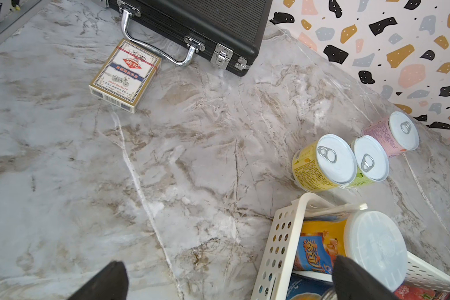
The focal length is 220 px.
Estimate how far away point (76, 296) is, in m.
0.07
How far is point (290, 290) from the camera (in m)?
0.23
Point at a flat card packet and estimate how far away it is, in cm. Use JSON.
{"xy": [125, 77], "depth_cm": 29.1}
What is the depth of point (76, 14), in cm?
31.4
